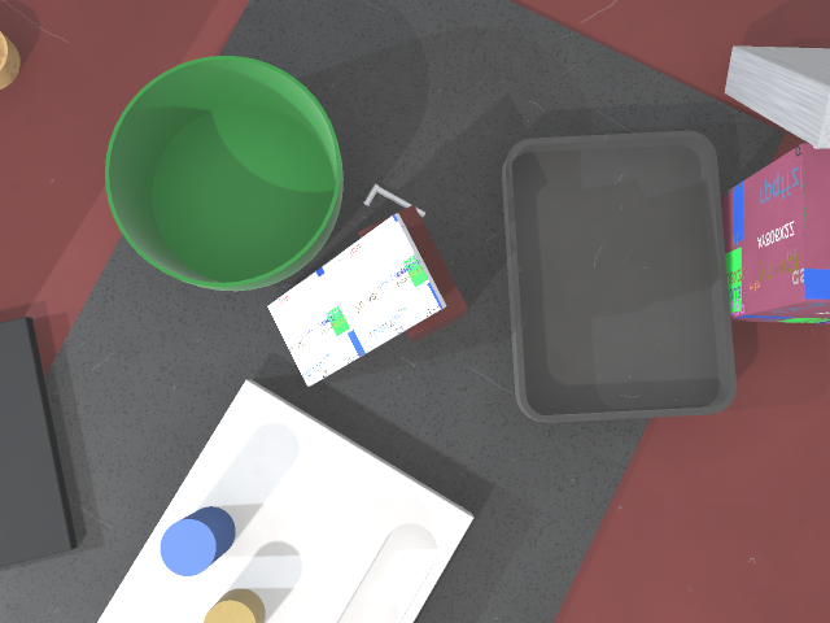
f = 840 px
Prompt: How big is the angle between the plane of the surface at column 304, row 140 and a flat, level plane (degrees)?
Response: Around 0 degrees

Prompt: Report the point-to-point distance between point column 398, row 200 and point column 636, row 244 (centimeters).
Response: Around 13.9 cm

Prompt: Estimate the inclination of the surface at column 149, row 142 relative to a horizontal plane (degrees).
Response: Around 81 degrees

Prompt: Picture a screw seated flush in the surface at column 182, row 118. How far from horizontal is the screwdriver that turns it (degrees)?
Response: Around 13 degrees

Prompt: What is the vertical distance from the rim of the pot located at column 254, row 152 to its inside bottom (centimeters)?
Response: Around 5.3 cm

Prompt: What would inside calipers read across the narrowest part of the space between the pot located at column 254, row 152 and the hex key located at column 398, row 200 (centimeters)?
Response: Around 1.4 cm

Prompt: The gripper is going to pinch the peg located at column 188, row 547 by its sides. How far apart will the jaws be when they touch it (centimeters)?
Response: Around 2.7 cm

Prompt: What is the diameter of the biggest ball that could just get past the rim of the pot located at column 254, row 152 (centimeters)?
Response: Around 11.7 cm

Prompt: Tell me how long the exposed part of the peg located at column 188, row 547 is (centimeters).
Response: Around 4.5 cm

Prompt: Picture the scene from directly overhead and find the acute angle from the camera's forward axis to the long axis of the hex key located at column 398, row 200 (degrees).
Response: Around 60 degrees

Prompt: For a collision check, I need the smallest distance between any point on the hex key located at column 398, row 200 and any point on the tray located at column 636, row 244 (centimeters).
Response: Around 4.5 cm

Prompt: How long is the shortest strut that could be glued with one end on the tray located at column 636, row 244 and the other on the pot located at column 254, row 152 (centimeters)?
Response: Around 9.1 cm

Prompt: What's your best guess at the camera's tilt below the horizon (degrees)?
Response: Around 85 degrees

